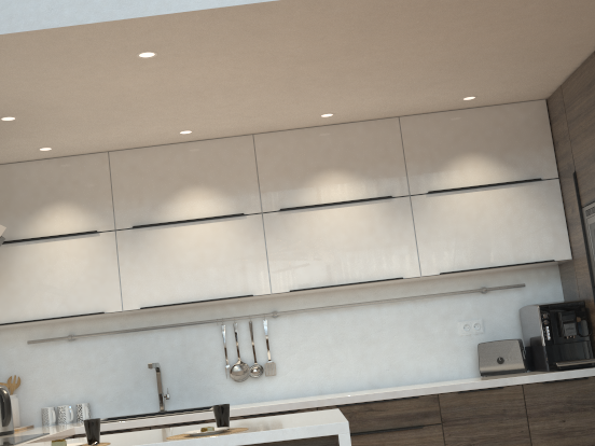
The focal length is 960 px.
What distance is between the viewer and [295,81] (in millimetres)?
4633

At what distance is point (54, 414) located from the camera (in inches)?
220

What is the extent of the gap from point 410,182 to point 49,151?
2.09 meters

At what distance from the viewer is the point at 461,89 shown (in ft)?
17.0

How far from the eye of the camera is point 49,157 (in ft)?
18.3

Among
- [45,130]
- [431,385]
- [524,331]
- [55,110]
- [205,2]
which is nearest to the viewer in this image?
[205,2]

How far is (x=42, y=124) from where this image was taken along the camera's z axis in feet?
15.9

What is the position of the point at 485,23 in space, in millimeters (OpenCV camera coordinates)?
(804, -857, 4117)

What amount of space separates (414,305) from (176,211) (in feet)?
5.03

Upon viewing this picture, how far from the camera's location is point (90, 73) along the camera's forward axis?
4.12 m

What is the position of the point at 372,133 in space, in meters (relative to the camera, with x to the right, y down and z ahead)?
(0.44, -0.53, 5.60)

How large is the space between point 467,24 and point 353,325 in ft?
7.41

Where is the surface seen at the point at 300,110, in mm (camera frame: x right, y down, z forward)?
(14, -613, 5198)

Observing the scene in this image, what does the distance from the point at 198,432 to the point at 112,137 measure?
2266 mm

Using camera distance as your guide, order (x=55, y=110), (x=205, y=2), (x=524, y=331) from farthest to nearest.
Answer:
1. (x=524, y=331)
2. (x=55, y=110)
3. (x=205, y=2)

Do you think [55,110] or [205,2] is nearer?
[205,2]

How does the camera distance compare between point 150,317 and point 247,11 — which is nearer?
point 247,11

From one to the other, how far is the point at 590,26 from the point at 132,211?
2.70 meters

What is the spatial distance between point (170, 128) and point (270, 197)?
72cm

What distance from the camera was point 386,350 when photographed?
5.75 meters

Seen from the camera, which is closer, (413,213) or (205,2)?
(205,2)

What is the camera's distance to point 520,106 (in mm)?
5624

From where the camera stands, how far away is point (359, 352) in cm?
575
